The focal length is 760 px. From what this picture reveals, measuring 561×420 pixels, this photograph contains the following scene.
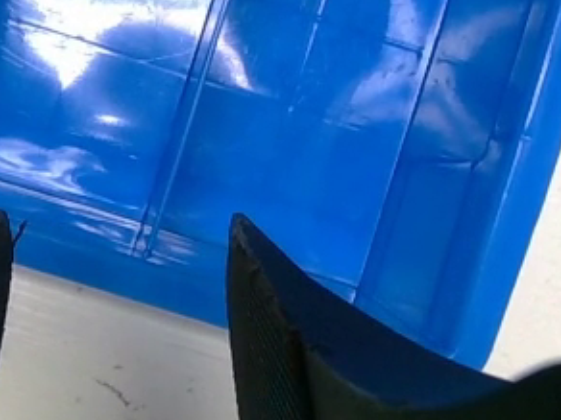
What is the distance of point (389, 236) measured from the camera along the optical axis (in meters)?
0.268

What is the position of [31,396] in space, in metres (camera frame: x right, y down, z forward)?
(-0.090, 0.068, 0.269)

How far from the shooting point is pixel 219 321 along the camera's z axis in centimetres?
19.3

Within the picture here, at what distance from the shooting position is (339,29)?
27.2 centimetres

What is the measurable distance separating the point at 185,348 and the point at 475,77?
13.6cm

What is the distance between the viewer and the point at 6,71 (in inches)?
9.88

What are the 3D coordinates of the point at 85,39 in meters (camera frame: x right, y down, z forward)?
(-0.068, -0.060, 0.255)

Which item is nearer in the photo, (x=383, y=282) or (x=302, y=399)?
(x=302, y=399)

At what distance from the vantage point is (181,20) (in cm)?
26.0

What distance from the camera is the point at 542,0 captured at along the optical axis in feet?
0.698

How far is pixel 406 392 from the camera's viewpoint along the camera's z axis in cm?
7.1

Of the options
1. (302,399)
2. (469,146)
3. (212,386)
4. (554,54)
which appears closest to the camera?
(302,399)

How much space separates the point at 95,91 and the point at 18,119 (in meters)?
0.029

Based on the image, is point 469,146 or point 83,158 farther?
point 83,158

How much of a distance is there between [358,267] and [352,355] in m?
0.198

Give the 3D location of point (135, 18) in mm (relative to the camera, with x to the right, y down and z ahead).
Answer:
(-51, -68, 257)

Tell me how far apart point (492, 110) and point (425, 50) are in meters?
0.064

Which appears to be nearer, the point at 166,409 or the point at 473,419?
the point at 473,419

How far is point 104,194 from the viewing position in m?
0.262

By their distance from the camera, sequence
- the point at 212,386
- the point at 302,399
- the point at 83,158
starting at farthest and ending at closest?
the point at 212,386 > the point at 83,158 > the point at 302,399

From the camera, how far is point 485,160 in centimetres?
21.8

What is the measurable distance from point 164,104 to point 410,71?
89 mm

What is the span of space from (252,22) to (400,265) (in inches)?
3.84
